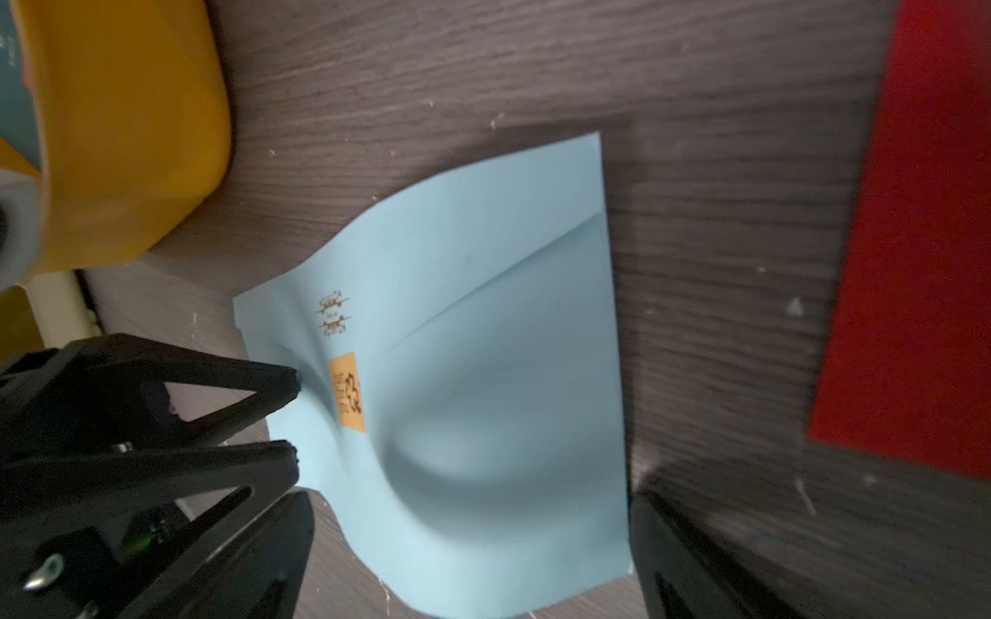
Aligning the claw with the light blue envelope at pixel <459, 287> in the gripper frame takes 1 cm to the left and 5 cm up.
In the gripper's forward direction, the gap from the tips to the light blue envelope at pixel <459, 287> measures 3 cm.
